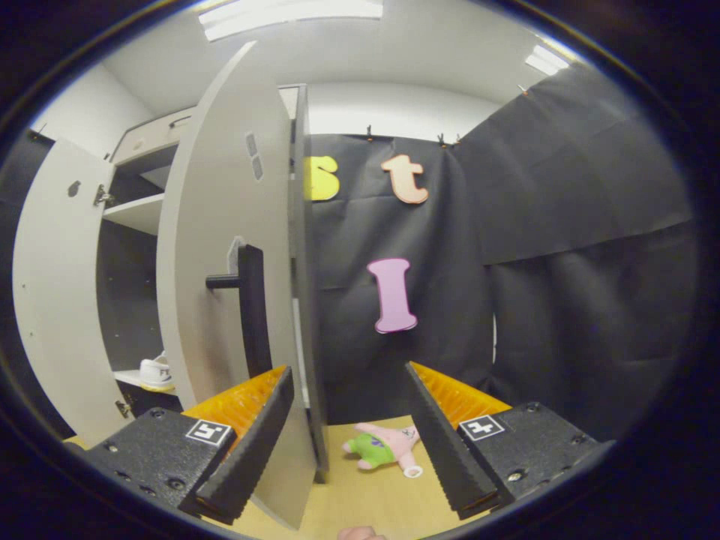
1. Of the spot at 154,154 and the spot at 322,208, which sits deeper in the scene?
the spot at 322,208
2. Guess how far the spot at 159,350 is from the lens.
roughly 20.2 in
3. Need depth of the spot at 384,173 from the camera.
roughly 40.5 in
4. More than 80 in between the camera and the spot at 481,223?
no
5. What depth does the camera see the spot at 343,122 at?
roughly 41.3 in
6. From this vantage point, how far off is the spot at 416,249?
roughly 38.7 in
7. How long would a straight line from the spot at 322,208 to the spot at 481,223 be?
roughly 28.5 in
